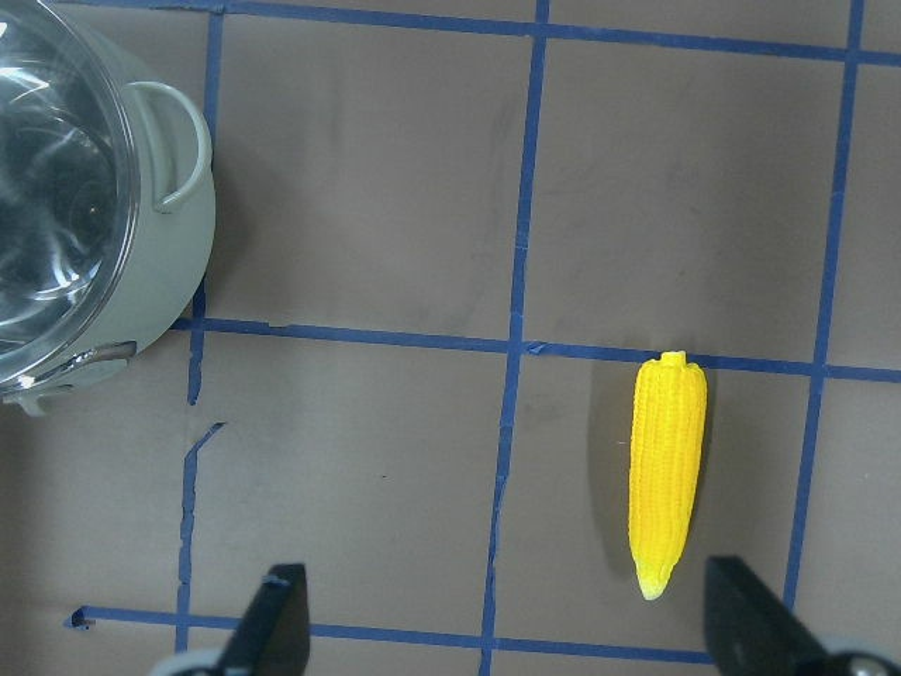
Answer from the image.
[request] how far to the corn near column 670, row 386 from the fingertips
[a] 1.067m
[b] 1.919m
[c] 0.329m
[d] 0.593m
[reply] c
